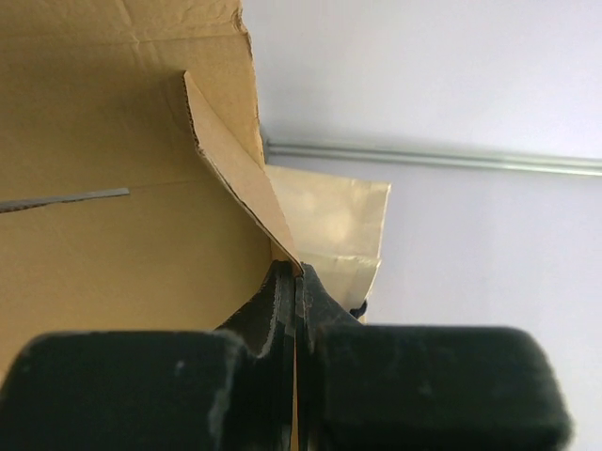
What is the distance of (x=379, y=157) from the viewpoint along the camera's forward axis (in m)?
0.831

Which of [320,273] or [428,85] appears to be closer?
[320,273]

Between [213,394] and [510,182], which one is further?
[510,182]

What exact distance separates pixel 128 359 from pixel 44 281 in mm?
170

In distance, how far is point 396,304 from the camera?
77.5 centimetres

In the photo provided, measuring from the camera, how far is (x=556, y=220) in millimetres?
749

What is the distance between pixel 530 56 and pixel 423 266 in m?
0.427

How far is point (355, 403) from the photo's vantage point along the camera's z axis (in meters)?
0.030

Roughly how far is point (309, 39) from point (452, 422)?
1.859 feet

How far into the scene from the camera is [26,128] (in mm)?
133

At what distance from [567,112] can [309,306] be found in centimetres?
70.4

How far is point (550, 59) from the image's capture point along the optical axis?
496 millimetres

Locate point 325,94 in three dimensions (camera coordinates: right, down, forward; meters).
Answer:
(0.042, -0.235, 0.651)

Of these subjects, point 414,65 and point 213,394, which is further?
point 414,65

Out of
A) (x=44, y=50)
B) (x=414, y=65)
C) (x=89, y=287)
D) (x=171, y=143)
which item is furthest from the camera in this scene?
(x=414, y=65)

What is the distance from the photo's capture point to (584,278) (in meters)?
0.715

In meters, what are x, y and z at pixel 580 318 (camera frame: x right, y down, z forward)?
(0.536, 0.176, 0.701)

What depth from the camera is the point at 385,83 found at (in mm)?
596

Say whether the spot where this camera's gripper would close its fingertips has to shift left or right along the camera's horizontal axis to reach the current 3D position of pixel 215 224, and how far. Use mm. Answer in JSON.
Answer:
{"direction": "left", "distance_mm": 35}

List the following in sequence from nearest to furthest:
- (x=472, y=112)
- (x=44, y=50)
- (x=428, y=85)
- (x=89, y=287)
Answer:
1. (x=44, y=50)
2. (x=89, y=287)
3. (x=428, y=85)
4. (x=472, y=112)

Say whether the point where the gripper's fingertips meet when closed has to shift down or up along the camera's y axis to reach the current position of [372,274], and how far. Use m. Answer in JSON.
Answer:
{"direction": "down", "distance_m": 0.045}

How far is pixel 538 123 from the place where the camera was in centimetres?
64.9

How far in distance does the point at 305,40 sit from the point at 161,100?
0.451 metres

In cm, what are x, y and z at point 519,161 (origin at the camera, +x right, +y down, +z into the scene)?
(45.9, -14.0, 77.2)

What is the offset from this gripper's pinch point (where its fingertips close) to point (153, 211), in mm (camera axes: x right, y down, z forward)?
(-61, -25, 10)

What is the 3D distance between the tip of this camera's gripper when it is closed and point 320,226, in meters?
0.377

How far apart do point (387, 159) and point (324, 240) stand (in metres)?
0.393
